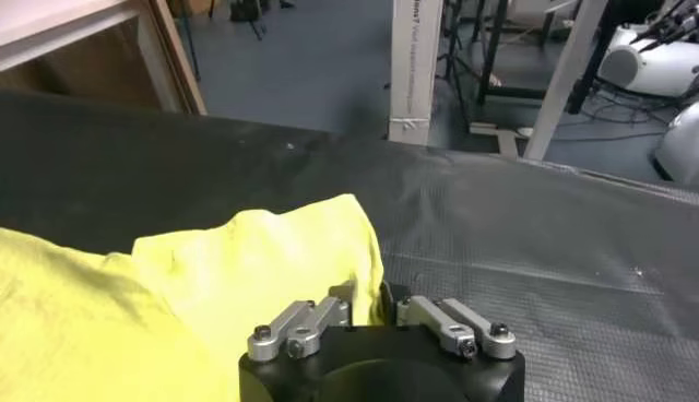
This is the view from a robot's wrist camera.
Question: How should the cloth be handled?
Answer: Pinch a raised fold and lift gently.

Question: What's the depth of pixel column 535, row 15 in this frame?
Answer: It's 274.3 cm away.

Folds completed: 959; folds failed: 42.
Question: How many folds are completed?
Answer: 959 folds have been completed.

Question: Between pixel column 370, row 110 and pixel column 98, row 221, which is further from where the shot was taken?
Answer: Pixel column 370, row 110.

Question: In this picture, how far from the camera is pixel column 111, row 204?
Answer: I'd say 29.6 cm.

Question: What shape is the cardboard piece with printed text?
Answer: Long, narrow and straight

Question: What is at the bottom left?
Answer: It is a piece of bright yellow fabric.

Question: what is distance of the point at column 220, row 284 to the camera
Answer: I'd say 24.6 cm.

